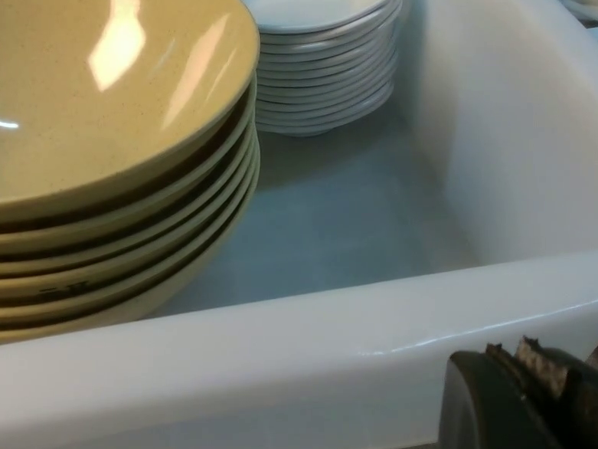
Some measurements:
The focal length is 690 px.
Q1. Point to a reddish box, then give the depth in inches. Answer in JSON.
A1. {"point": null, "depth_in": null}

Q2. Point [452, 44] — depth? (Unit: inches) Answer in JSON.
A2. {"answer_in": 16.5}

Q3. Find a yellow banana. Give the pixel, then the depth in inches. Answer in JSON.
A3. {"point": null, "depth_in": null}

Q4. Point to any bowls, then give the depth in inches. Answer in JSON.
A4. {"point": [17, 136], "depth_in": 15.2}

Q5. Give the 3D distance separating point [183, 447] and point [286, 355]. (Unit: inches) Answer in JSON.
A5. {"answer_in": 3.9}

